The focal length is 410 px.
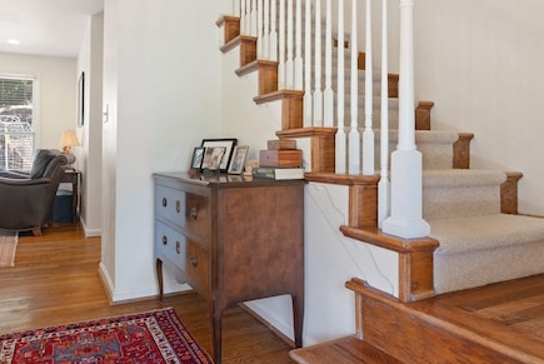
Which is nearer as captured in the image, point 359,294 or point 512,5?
point 359,294

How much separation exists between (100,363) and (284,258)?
930 millimetres

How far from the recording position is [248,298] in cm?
188

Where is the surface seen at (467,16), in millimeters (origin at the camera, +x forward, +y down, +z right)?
(2306, -932, 1094)

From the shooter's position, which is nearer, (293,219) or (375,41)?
(293,219)

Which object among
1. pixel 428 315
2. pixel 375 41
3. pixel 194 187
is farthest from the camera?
pixel 375 41

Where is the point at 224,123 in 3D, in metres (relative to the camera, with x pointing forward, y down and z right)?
(2.80, -0.41, -0.33)

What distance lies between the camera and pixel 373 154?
1711mm

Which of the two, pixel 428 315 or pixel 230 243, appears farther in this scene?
pixel 230 243

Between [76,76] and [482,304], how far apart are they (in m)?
6.56

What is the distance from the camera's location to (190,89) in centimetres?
276

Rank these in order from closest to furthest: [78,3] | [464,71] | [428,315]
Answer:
[428,315], [464,71], [78,3]

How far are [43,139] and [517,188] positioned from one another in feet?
21.5

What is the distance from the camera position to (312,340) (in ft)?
6.46

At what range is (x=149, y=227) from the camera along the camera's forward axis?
8.85 ft

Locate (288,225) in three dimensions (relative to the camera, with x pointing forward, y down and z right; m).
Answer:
(1.95, 0.20, 0.07)

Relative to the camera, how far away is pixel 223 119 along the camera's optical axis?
9.24 feet

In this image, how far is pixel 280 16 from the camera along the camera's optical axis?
2258 mm

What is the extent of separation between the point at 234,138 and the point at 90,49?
2708 mm

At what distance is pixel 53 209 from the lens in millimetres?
4850

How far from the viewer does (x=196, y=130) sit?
280 cm

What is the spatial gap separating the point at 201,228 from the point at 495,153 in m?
1.60

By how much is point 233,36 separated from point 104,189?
148 centimetres
